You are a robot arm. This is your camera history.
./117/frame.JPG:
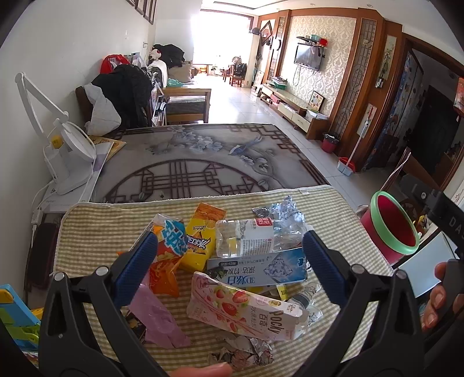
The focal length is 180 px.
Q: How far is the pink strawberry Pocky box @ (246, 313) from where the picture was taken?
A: Approximately 0.168 m.
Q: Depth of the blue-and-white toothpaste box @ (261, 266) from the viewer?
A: Roughly 0.226 m.
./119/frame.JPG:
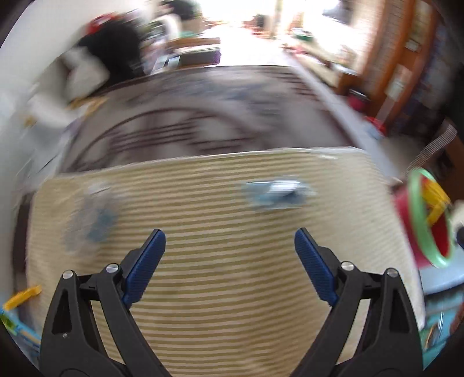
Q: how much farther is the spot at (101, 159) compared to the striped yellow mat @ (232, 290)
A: Roughly 0.096 m.
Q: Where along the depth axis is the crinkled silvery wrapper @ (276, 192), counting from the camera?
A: 0.215 m.
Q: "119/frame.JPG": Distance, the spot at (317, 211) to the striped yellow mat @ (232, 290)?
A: They're about 0.162 m apart.
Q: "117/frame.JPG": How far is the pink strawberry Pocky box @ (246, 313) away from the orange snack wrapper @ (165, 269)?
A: ~0.119 m
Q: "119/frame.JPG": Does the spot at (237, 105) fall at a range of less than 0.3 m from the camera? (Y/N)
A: N
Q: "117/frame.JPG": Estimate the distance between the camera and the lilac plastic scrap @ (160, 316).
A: Somewhere near 0.160 m.
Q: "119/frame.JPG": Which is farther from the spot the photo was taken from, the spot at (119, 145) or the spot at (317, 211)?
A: Looks like the spot at (119, 145).
